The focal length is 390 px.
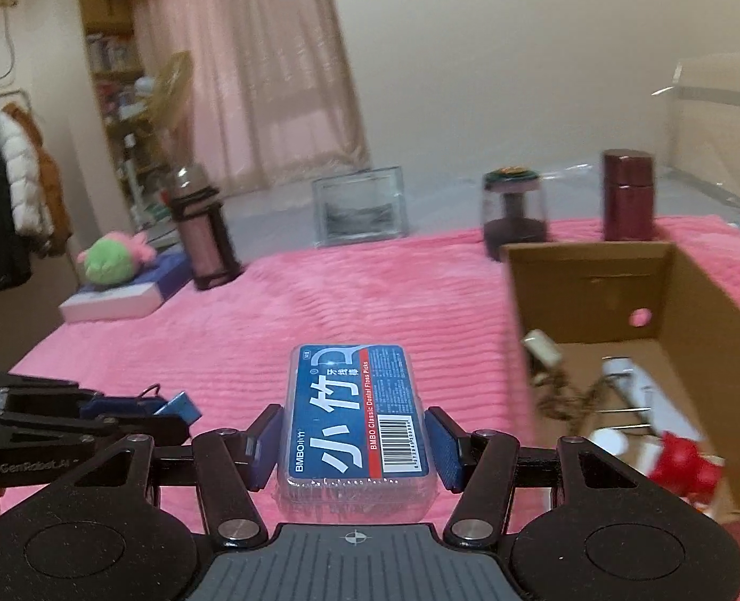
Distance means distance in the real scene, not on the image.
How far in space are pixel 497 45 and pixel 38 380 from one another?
4.933ft

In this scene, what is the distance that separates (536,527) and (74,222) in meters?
2.240

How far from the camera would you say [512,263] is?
1.347 ft

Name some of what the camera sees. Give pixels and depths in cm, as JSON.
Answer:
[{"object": "plush toy", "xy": [111, 265], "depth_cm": 83.3}, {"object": "cardboard box", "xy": [596, 281], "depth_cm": 39.5}, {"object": "blue label", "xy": [356, 420], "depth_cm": 13.1}]

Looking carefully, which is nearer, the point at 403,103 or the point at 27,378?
the point at 27,378

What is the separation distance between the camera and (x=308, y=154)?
85.21 inches

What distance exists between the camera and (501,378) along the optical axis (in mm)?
406

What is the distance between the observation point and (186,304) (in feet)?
2.630

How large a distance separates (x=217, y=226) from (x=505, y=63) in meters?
1.114

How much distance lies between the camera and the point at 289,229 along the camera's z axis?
120.2 cm

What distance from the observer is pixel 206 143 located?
218.3 cm

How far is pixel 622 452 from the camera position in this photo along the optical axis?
259mm

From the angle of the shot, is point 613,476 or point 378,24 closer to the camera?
point 613,476

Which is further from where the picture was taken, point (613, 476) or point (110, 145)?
point (110, 145)

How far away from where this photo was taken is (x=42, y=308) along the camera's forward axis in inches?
53.73

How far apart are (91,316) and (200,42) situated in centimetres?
194.8

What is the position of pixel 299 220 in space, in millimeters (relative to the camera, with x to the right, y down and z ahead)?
(-233, -267, 1297)

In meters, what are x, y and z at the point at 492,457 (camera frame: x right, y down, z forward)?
(0.029, 0.036, 0.084)
